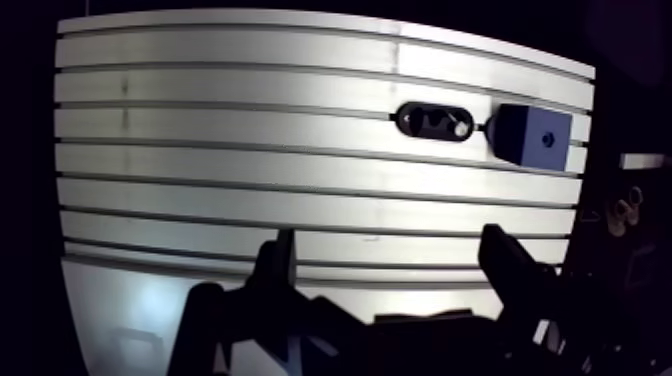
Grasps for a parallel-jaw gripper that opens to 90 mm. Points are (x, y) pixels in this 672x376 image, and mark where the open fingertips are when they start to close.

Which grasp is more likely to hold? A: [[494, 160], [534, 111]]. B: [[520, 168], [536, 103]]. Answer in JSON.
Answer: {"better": "B", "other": "finger_hits_object"}

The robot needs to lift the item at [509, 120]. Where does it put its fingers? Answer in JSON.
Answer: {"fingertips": [[523, 170], [533, 102]]}

